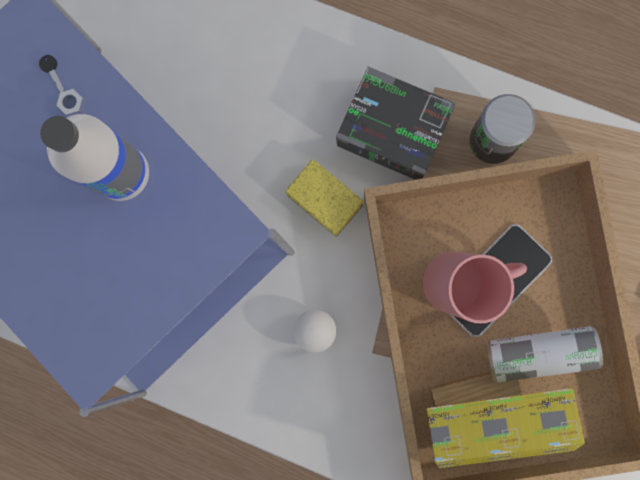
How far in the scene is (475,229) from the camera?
112.4cm

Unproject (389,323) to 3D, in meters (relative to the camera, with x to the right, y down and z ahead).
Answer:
(0.088, 0.105, 1.045)

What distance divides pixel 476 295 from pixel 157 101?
0.518 m

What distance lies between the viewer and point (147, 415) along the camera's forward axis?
200.2 centimetres

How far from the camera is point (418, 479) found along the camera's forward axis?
3.360 ft

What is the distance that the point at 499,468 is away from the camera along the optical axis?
1.090m

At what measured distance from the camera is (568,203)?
44.13 inches

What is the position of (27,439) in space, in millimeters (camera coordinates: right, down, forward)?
(-710, 484, 2010)

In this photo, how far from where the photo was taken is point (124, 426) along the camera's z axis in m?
2.002

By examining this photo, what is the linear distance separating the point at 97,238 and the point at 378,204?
15.66 inches

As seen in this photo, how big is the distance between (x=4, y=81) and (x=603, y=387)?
835 mm

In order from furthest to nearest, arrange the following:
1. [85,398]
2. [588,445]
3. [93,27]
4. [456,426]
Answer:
[93,27] > [588,445] > [456,426] > [85,398]

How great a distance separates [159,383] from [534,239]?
0.543m

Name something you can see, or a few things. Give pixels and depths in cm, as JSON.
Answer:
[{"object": "can", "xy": [545, 354], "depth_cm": 101.2}]

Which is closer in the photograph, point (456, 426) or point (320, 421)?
point (456, 426)

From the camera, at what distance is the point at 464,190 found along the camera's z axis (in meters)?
1.130

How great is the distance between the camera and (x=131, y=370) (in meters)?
1.126

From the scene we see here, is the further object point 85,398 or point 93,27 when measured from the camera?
point 93,27
